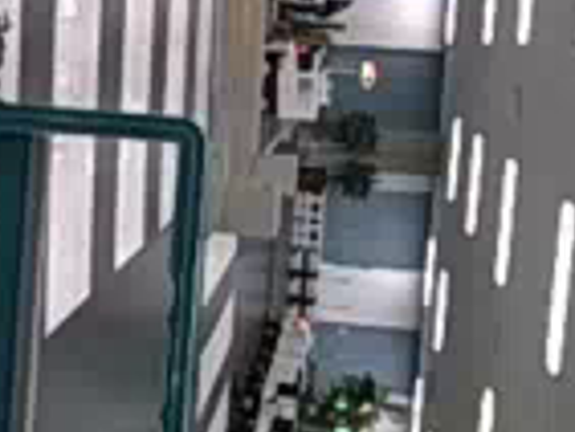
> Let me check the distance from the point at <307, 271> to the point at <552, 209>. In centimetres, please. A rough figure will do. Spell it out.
six hundred eighty-six centimetres
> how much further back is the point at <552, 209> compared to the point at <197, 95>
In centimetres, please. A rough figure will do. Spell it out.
one hundred centimetres
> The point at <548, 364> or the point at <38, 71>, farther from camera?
the point at <548, 364>
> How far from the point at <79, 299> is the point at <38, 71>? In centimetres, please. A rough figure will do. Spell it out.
one hundred nine centimetres
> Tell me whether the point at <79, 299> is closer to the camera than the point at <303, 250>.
yes
